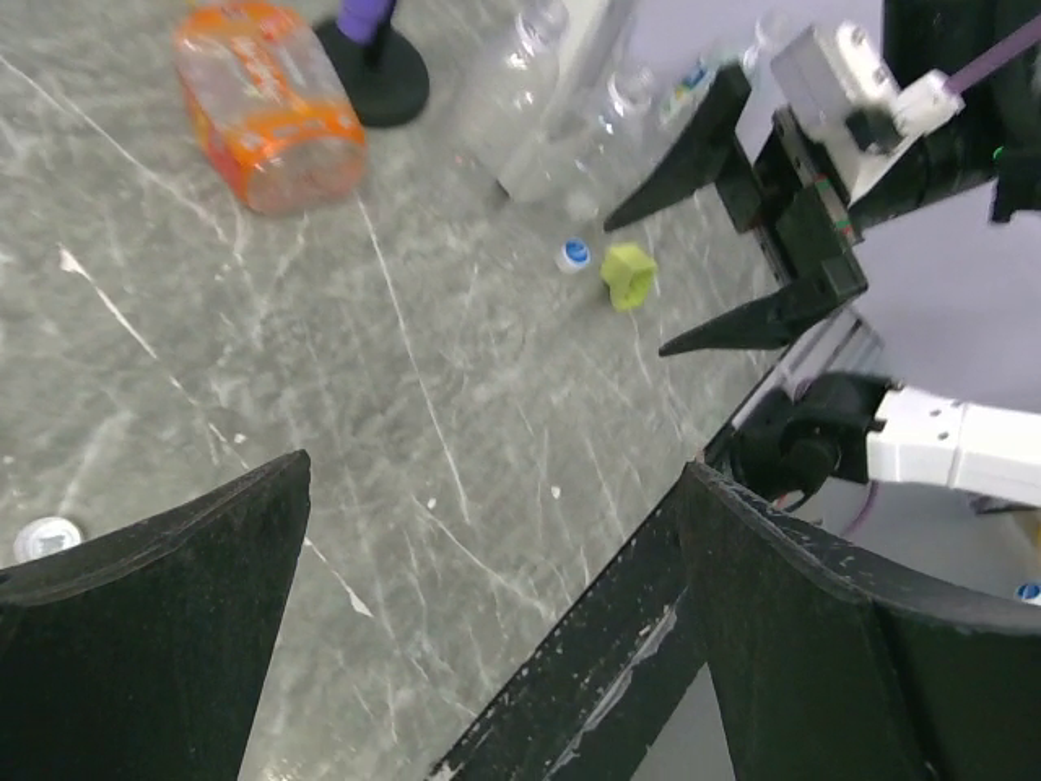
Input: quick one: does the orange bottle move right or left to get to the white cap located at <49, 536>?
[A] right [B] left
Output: B
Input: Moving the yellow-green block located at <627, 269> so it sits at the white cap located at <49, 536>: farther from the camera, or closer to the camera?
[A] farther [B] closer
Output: B
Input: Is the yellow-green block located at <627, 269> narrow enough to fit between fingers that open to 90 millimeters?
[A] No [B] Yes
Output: B
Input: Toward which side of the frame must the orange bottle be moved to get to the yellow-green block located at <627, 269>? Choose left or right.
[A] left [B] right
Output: B
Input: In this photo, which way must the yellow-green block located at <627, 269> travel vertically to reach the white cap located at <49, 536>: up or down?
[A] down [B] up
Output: A
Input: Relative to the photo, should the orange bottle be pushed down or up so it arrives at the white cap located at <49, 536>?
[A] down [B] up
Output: A
